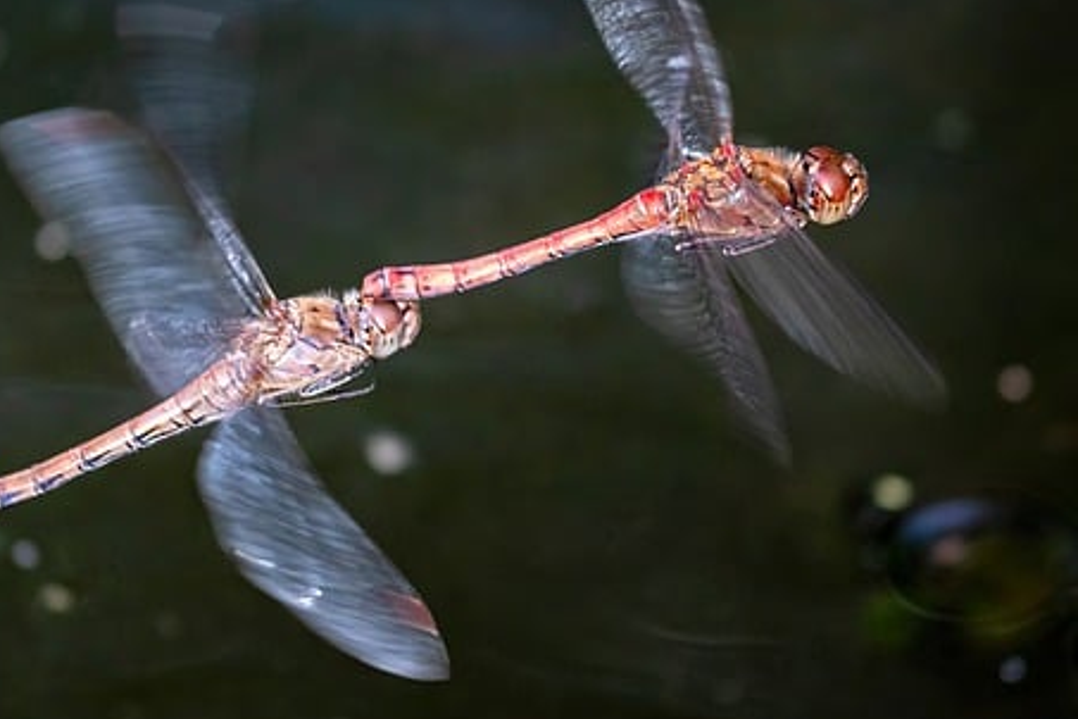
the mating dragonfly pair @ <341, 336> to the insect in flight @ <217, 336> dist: 1 cm
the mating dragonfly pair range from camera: 20 cm
